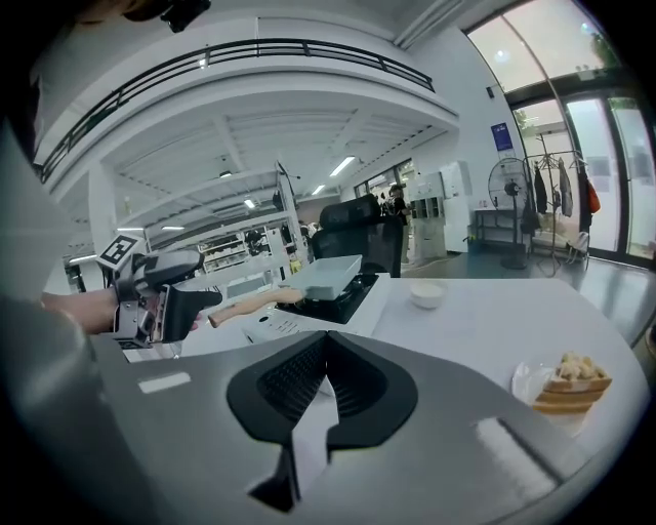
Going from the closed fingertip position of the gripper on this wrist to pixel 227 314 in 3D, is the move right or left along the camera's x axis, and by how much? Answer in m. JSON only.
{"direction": "left", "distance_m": 0.135}

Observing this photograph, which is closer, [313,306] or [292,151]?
[313,306]

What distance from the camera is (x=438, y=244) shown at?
2.75 m

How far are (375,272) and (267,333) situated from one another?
62.5cm

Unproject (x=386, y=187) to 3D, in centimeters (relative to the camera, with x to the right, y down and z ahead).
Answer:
(177.7, -218.3, 436.5)

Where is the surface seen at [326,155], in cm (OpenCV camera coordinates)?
(-6.5, -248.5, 334.8)

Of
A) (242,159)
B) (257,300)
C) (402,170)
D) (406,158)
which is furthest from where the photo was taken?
(402,170)

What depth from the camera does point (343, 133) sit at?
2.40 m

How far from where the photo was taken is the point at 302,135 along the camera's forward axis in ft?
7.75

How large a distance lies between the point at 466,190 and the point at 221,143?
13.857 feet

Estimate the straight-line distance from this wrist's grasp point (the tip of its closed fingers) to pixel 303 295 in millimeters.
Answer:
207

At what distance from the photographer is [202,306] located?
0.22 metres

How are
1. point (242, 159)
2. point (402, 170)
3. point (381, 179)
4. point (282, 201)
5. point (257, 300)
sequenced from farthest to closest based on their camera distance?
point (381, 179), point (402, 170), point (242, 159), point (282, 201), point (257, 300)

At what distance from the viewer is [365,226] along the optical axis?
808mm

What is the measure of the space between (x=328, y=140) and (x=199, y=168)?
2.61 meters

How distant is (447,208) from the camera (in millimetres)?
2462

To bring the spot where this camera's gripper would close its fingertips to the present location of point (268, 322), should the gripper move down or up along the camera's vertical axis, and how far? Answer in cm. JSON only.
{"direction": "down", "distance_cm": 9.0}

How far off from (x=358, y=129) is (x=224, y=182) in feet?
7.71

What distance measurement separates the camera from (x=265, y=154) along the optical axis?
2640 millimetres

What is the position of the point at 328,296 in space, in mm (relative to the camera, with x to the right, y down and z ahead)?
(-1, 77, 303)

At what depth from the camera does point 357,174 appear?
471.6 cm

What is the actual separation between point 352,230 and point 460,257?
252.9 centimetres

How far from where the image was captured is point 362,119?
191.1 centimetres

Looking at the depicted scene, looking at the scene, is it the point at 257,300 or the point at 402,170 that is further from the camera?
the point at 402,170

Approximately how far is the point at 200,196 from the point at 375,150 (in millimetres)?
4074

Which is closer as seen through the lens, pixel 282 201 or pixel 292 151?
pixel 282 201

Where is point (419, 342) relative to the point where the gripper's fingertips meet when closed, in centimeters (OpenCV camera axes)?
(18.3, 11.2, 14.7)
